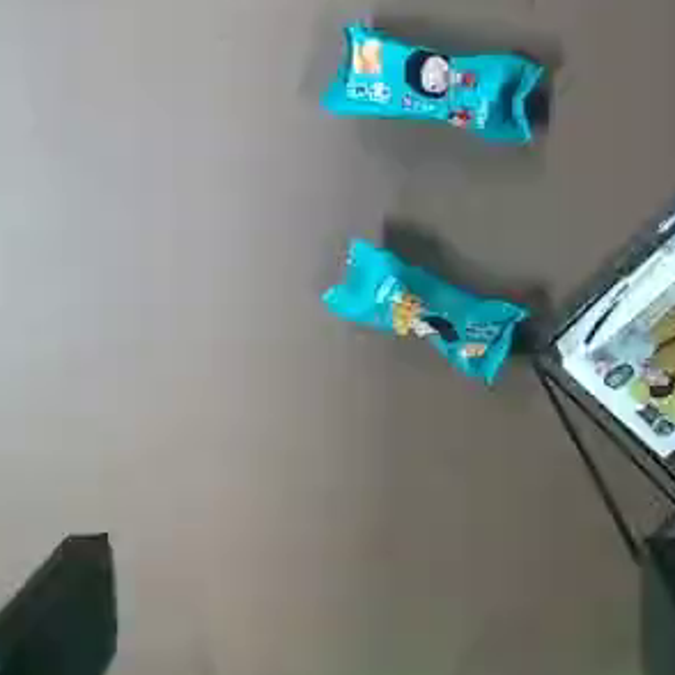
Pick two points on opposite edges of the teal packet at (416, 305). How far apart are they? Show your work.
True size ≈ 11.5 cm
Opposite edges: (346, 273), (511, 348)
Size in the image = √((511 - 346)² + (348 - 273)²) = 181 px
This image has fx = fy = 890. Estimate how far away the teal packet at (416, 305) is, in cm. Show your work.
Depth = focal length · true size / size in the image = 890 · 11.5 / 181 = 56.5 cm
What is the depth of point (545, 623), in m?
0.646
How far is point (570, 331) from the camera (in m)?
0.559
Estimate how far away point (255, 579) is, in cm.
64.3
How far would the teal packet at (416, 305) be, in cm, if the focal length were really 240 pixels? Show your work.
Depth = focal length · true size / size in the image = 240 · 11.5 / 181 = 15.2 cm
